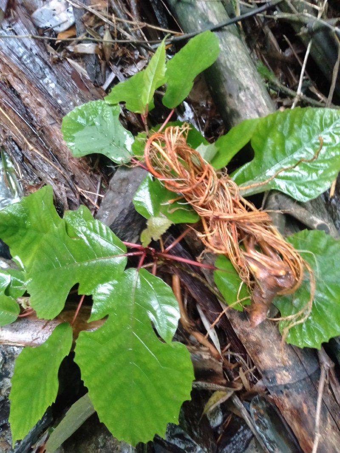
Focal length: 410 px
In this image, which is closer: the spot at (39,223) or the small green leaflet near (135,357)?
small green leaflet near (135,357)
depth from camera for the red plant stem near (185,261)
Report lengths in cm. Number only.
34.8
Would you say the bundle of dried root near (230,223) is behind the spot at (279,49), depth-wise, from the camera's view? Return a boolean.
False
